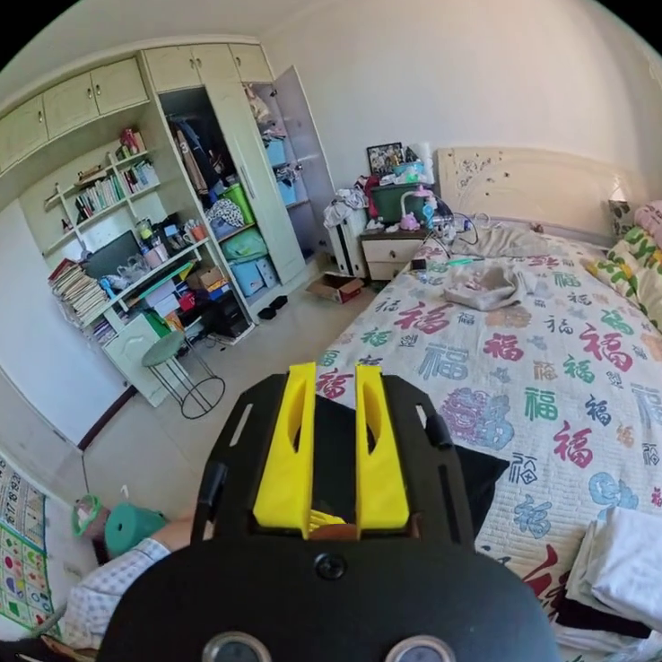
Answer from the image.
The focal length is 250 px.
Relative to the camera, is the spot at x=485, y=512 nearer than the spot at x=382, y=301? yes
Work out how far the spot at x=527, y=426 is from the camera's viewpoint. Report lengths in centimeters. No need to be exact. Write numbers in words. forty-five centimetres
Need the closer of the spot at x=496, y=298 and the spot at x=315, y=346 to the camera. the spot at x=496, y=298
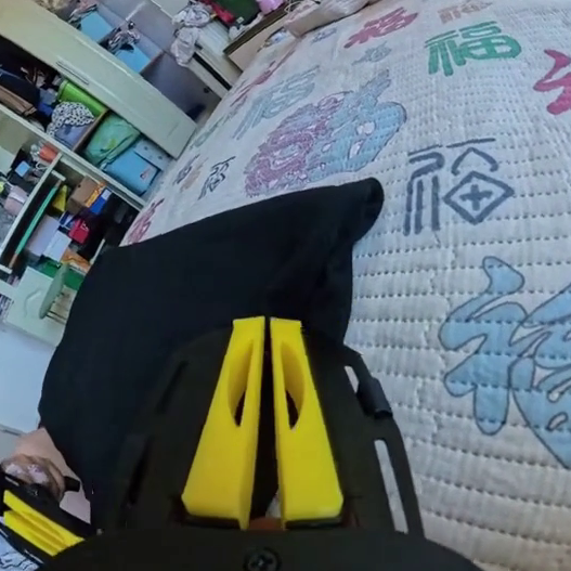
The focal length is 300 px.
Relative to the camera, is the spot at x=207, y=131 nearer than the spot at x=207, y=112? yes
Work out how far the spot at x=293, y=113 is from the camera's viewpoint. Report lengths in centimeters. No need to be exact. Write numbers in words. thirty-six centimetres
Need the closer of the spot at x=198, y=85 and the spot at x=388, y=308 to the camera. the spot at x=388, y=308
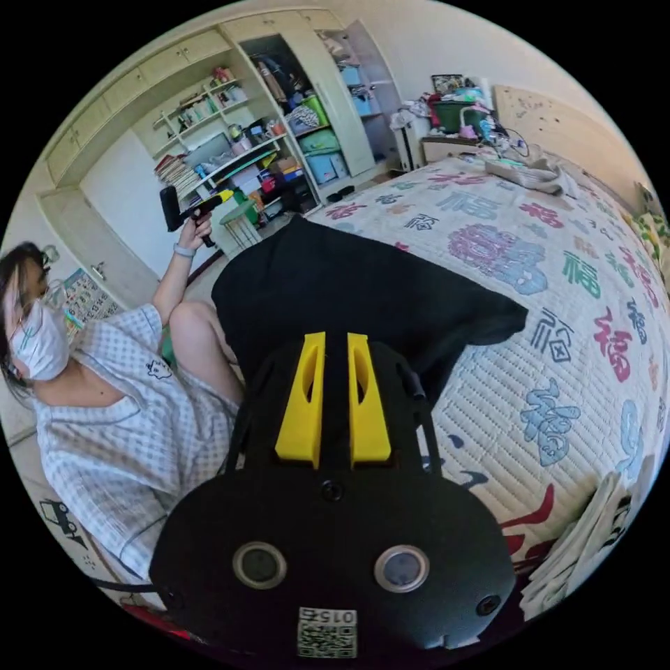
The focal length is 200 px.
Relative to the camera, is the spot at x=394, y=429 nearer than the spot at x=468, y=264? yes
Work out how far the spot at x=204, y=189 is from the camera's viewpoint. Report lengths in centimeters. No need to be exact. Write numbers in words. one hundred twenty-five centimetres
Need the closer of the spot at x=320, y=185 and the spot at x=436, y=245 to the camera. the spot at x=436, y=245
